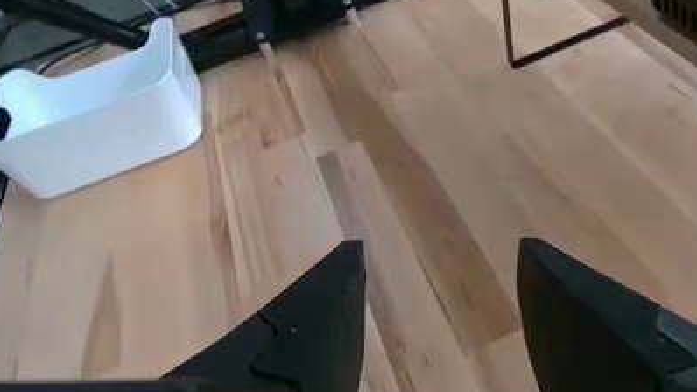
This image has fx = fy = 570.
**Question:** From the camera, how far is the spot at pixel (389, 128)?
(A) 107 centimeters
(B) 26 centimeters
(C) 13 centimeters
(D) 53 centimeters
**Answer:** (D) 53 centimeters

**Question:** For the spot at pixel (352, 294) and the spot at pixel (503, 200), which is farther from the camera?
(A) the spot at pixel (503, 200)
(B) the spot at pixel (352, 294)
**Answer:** (A) the spot at pixel (503, 200)

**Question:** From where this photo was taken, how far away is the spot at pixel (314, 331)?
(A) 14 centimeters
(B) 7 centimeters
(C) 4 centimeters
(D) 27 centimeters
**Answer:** (B) 7 centimeters

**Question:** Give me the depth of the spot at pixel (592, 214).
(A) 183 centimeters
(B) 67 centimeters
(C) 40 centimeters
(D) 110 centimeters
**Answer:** (C) 40 centimeters

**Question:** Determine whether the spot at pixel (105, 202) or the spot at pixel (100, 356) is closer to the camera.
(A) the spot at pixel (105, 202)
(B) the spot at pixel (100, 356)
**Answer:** (B) the spot at pixel (100, 356)

